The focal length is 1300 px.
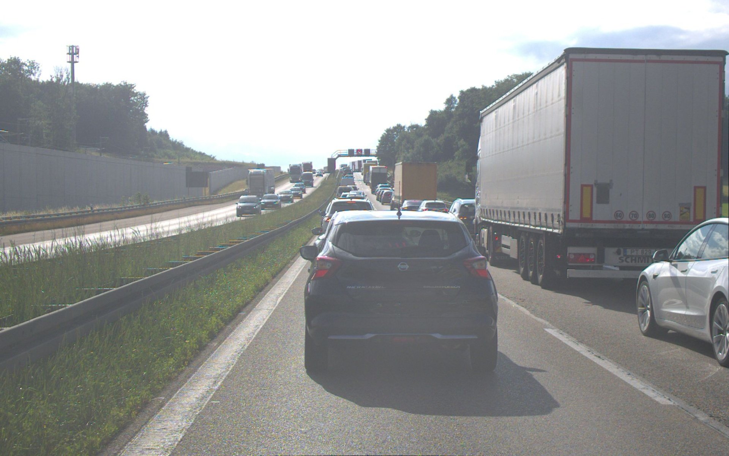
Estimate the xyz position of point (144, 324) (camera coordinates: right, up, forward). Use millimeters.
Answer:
(-1870, -868, 11205)

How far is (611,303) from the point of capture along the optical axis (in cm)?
2023

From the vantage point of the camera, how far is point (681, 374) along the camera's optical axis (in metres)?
11.9

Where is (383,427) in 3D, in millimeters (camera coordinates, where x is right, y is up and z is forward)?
(149, -1387, 8897)

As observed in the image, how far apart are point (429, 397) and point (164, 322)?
3853 millimetres

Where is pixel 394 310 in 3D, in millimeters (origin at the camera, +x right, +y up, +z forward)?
(280, -739, 11119)

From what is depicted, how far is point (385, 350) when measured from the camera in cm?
1178

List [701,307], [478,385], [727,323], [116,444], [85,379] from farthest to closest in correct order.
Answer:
1. [701,307]
2. [727,323]
3. [478,385]
4. [85,379]
5. [116,444]

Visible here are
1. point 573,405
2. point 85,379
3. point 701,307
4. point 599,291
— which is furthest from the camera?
point 599,291

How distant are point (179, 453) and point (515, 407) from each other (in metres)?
2.92

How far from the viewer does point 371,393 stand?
1056 centimetres

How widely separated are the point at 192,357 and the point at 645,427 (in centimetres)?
501

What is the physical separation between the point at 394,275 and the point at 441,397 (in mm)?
1282

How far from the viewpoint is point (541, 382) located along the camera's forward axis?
1127cm

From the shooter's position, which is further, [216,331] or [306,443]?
[216,331]

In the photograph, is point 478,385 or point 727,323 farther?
point 727,323

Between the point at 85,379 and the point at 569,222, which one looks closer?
the point at 85,379

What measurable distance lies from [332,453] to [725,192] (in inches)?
558

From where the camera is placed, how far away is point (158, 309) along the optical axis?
13731 mm

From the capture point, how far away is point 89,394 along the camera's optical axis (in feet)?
29.5

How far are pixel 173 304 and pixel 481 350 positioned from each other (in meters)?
3.46

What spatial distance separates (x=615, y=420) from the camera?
364 inches

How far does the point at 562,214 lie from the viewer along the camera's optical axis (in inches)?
837
